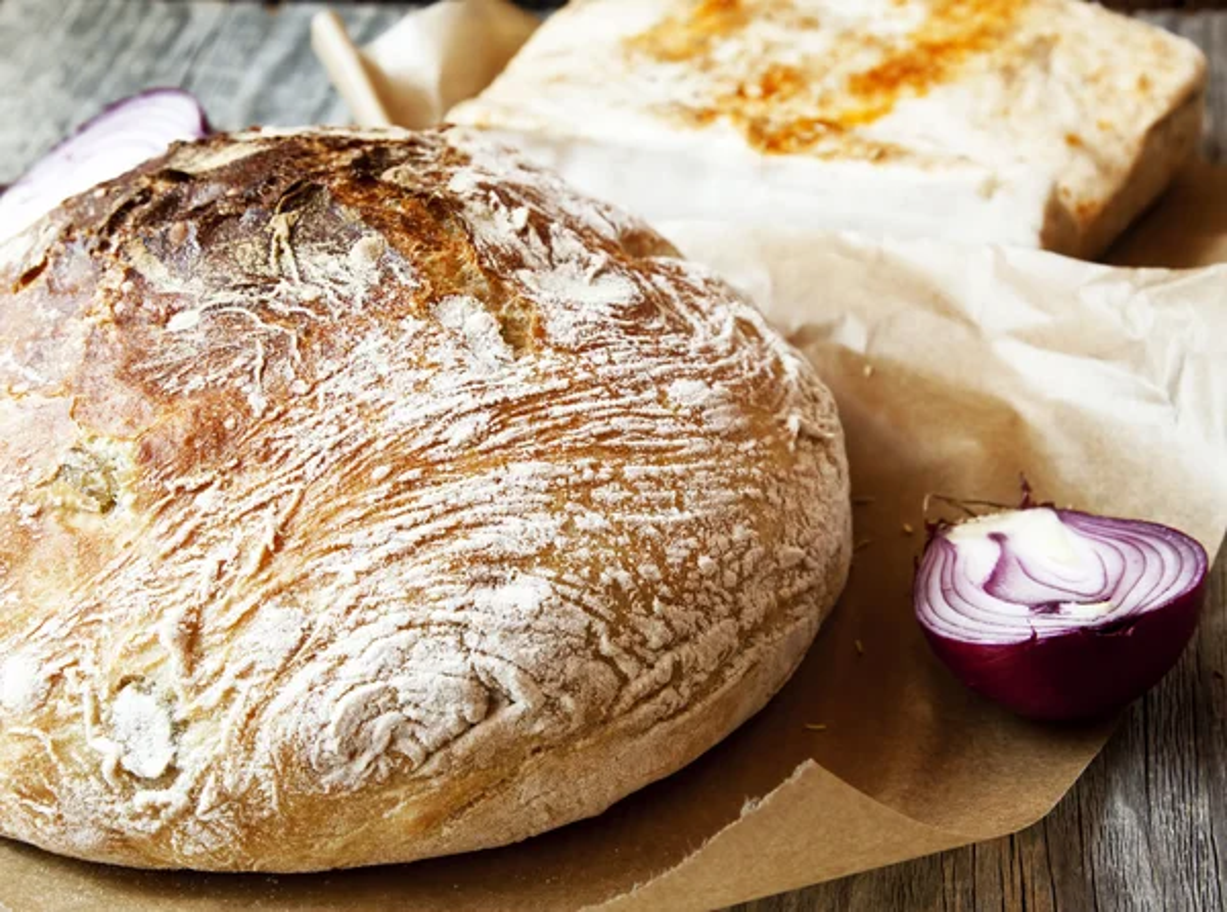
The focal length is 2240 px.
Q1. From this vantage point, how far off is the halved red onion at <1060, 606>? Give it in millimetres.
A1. About 552 mm

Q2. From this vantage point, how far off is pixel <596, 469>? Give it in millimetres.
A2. About 535 mm

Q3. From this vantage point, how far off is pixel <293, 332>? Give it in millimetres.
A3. About 545 mm

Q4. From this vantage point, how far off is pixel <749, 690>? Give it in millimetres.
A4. About 554 mm

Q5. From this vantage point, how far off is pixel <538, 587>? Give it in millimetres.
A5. About 516 mm

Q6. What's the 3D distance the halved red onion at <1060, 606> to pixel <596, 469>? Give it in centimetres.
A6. About 12.0 cm

